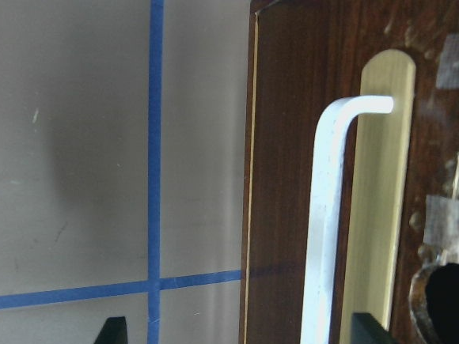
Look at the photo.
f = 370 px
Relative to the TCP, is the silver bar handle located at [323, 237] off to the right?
Yep.
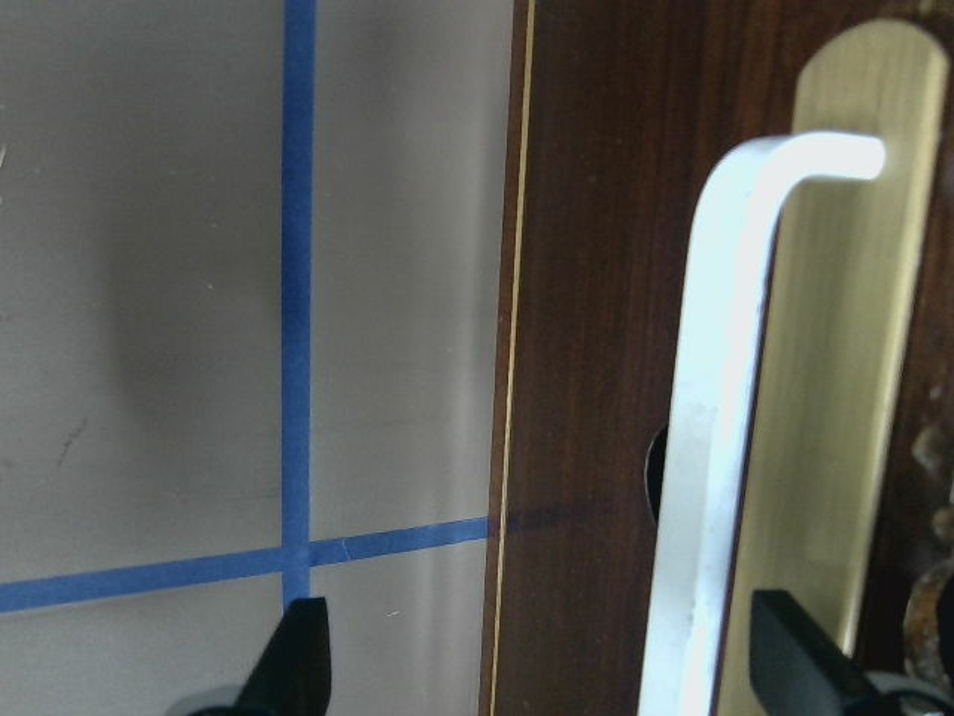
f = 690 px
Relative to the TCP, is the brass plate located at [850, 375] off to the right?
Yep.
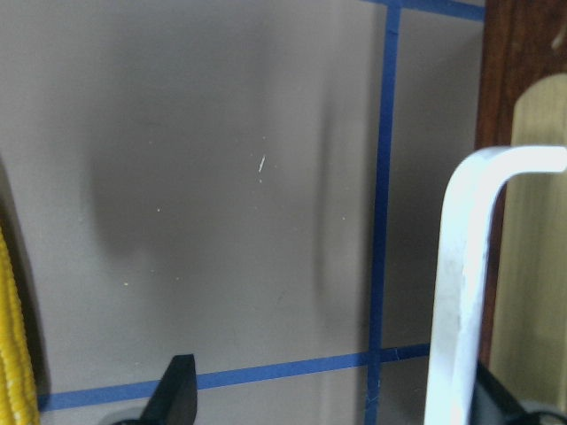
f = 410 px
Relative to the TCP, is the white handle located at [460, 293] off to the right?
Yep.
